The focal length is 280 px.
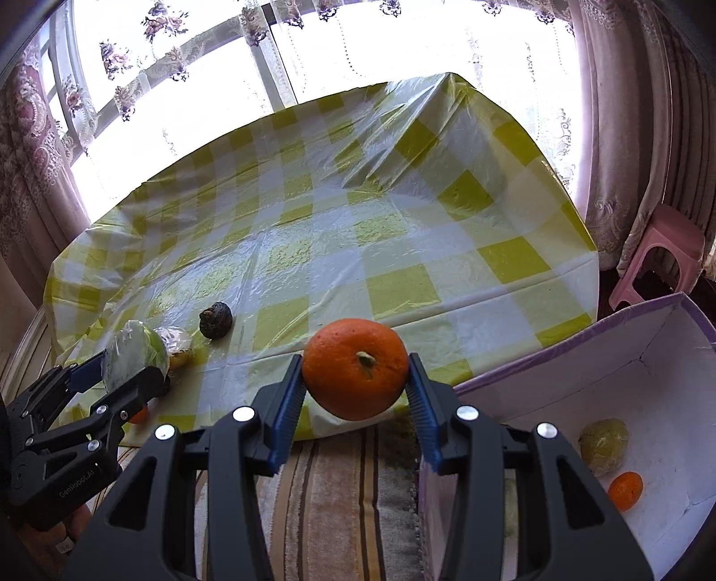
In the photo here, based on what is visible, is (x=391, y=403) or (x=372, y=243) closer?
(x=391, y=403)

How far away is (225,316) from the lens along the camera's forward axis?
0.256m

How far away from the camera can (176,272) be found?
40.7 centimetres

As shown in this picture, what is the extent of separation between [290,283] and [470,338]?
18.9 cm

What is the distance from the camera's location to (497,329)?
183mm

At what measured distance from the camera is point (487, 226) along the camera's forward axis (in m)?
0.270

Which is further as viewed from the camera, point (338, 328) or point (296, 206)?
point (296, 206)

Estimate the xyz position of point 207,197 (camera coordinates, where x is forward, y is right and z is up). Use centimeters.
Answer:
(54.6, -34.7, 22.5)

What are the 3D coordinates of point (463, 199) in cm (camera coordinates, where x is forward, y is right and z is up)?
(30.0, 12.8, 11.4)

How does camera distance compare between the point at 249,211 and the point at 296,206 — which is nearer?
the point at 296,206

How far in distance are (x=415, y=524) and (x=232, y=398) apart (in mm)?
169

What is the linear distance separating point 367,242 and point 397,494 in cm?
24.8

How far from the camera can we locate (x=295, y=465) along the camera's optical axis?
0.163 m

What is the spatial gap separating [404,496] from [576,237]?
275 millimetres

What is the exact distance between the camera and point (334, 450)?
175 millimetres

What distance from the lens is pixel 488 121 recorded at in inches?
9.61

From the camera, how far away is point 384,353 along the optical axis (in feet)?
0.329
